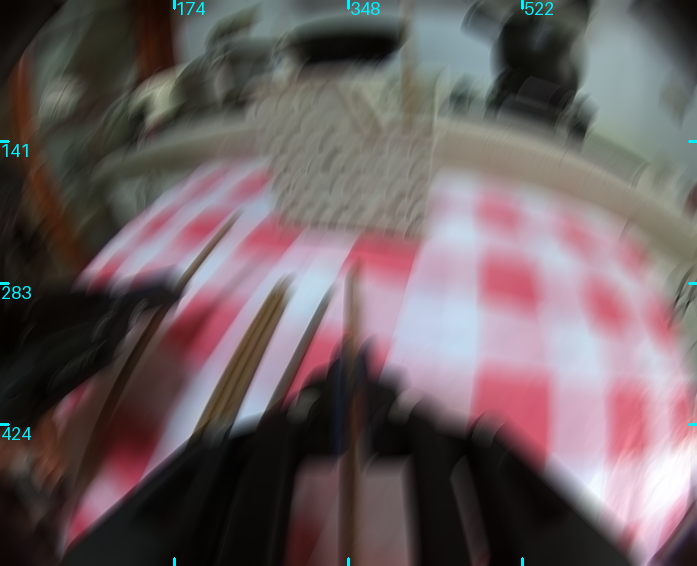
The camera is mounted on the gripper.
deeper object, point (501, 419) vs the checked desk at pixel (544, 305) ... the checked desk at pixel (544, 305)
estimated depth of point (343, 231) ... 241 mm
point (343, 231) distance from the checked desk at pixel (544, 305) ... 187 mm
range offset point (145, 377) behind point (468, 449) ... 89 mm
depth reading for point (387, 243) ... 237 mm
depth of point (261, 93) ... 158 mm
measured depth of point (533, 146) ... 243 mm
